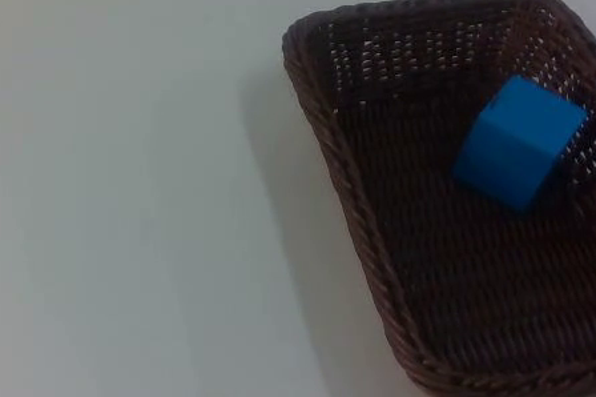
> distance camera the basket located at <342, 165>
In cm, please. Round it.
45 centimetres.
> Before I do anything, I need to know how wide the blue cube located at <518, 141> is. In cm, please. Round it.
5 centimetres.
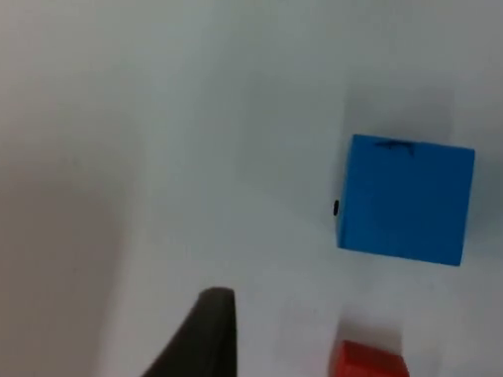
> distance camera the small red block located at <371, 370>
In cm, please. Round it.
27 centimetres.
